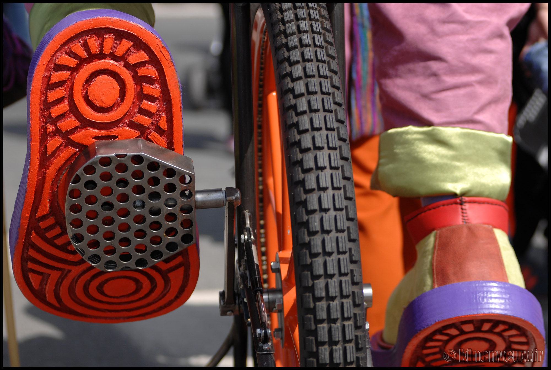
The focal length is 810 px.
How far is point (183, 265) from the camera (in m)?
0.73
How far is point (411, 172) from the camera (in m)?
0.79
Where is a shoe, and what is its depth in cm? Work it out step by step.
Location: (66, 122)
Endpoints: (86, 321), (99, 9)
Apparent size = √((99 − 86)² + (321 − 9)²) = 312 px
Real size ≈ 26.3 cm
Depth = focal length × real size ÷ apparent size = 810 × 26.3 ÷ 312 = 68.3 cm
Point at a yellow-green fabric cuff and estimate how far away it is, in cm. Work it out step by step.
Location: (443, 162)
Endpoints: (379, 161), (510, 163)
Apparent size = √((510 − 379)² + (163 − 161)²) = 131 px
Real size ≈ 12.7 cm
Depth = focal length × real size ÷ apparent size = 810 × 12.7 ÷ 131 = 78.5 cm
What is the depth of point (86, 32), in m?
0.67
